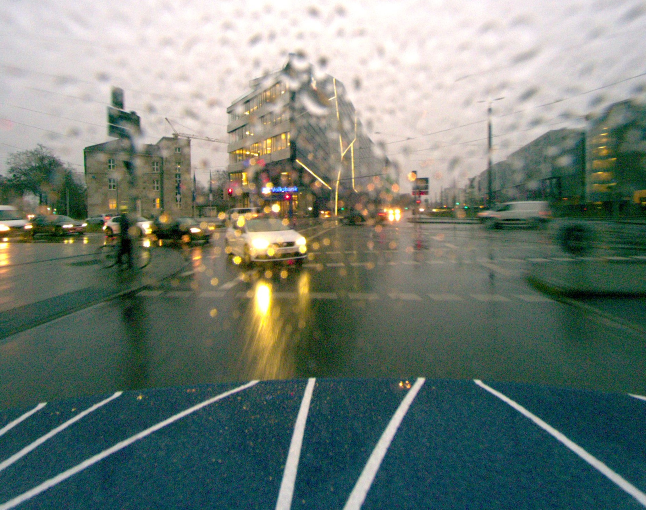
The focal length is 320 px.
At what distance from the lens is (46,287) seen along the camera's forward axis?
741 centimetres

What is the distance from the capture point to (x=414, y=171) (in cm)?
4017

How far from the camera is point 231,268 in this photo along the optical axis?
34.9 ft

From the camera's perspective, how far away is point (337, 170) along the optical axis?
59.7m

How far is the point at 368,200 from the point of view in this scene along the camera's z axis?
2733 inches

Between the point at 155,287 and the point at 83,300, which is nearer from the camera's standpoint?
the point at 83,300

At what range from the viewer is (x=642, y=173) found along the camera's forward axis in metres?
65.6

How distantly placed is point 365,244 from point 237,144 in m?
46.8

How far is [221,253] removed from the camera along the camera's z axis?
1317cm

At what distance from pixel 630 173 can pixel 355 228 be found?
277 ft

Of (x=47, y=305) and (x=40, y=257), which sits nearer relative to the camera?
(x=47, y=305)

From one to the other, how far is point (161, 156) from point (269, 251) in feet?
201

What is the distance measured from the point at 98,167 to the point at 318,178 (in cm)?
3896

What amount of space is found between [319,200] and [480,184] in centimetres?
2272

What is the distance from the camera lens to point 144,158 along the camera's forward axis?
57.7m

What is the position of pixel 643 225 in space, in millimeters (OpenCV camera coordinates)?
(22741, -2193, 23552)

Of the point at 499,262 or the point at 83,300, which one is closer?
the point at 83,300

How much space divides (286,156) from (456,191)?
47507mm

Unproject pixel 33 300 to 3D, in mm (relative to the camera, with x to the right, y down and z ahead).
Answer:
(-5803, 895, 6449)

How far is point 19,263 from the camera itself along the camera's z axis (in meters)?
10.7

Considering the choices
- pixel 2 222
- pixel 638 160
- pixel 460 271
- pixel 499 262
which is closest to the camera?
pixel 460 271

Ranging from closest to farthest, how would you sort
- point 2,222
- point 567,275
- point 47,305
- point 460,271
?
point 47,305, point 567,275, point 460,271, point 2,222

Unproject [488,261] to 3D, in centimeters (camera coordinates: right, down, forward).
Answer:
(493, 14, 988)
